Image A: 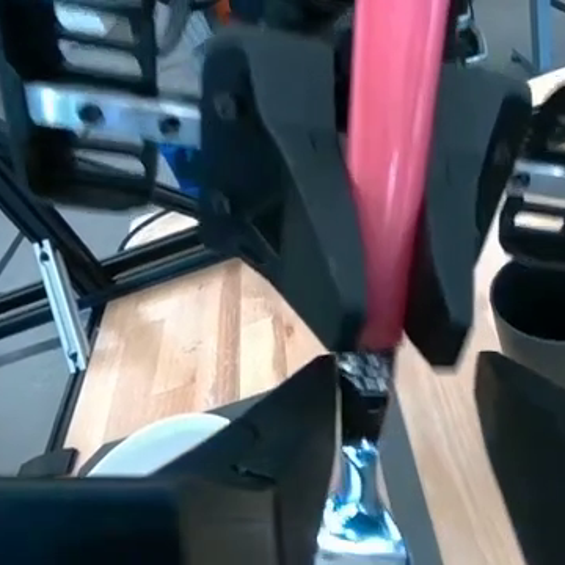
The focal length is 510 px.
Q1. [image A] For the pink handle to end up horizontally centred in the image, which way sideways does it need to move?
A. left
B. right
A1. A. left

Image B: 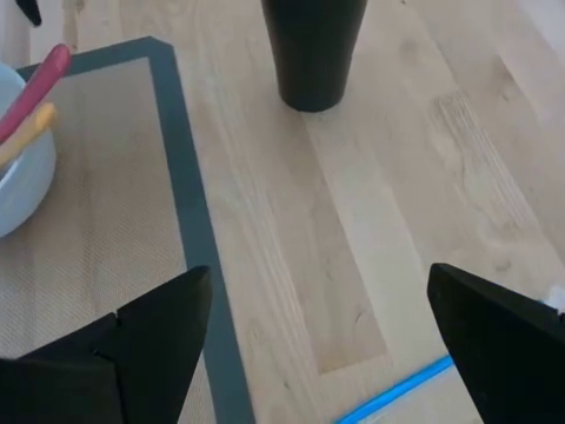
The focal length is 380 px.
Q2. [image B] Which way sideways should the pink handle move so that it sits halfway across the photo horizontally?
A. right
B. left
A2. A. right

